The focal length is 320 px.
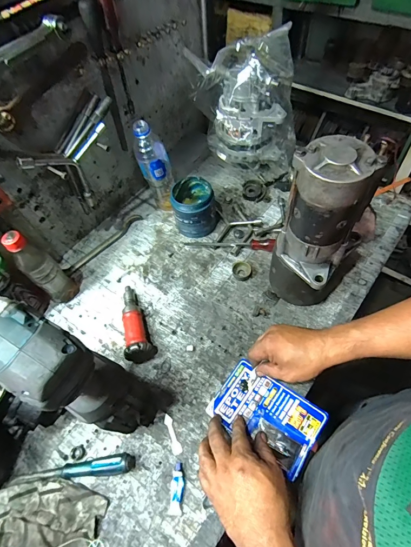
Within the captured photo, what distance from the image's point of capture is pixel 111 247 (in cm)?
72.7

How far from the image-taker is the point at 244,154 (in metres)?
0.76

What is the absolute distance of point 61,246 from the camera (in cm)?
71.2

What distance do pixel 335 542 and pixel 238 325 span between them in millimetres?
353

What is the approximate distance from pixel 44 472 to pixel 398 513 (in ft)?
1.63

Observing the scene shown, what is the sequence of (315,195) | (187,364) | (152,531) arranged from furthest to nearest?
(187,364) > (152,531) > (315,195)

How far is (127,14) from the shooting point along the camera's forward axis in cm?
55.6

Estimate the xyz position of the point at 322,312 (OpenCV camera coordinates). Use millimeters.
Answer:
(223, 75, 600)

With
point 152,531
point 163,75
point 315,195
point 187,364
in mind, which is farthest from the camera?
point 163,75

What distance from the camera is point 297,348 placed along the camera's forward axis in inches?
18.23

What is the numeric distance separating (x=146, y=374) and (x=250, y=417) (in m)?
0.20

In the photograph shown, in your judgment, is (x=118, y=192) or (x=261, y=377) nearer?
(x=261, y=377)

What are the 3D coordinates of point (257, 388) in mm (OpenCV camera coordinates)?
(89, 196, 535)

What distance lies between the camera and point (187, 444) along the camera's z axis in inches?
19.75

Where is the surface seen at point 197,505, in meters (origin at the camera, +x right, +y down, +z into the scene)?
(-0.012, 0.340, 0.459)

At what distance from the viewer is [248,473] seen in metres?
0.40

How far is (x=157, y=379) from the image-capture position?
56.1 centimetres

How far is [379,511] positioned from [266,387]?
29.4cm

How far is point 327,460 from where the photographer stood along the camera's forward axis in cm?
37.1

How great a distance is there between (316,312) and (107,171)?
1.756 ft

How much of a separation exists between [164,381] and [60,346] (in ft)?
1.10
